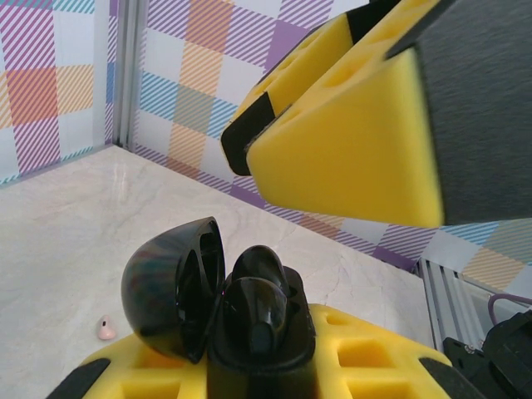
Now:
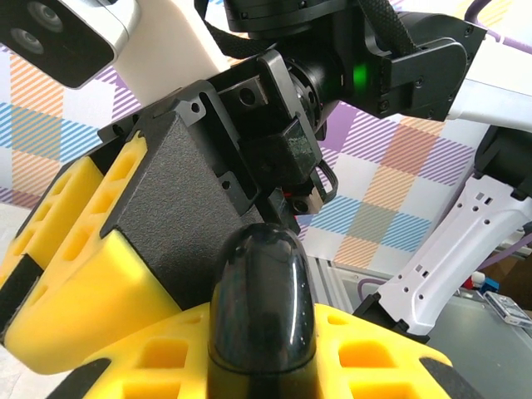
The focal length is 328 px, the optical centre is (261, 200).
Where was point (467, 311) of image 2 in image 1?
out of view
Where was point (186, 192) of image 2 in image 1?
moved
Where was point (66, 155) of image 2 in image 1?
[213, 129]
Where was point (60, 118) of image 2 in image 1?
[213, 97]
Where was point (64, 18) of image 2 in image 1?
moved
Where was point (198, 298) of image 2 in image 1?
moved
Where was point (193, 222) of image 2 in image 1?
moved
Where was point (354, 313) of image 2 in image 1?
[492, 325]
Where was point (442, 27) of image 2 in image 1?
out of view
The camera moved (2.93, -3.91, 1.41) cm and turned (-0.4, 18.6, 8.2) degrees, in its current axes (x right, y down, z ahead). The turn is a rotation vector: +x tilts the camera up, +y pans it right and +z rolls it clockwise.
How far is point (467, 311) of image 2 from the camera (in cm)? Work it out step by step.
Same point in image 1: out of view, so can't triangulate
Depth ≈ 74.8 cm
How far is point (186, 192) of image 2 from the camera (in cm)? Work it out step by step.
Same point in image 1: it moved, so can't triangulate
Depth ≈ 8.6 cm
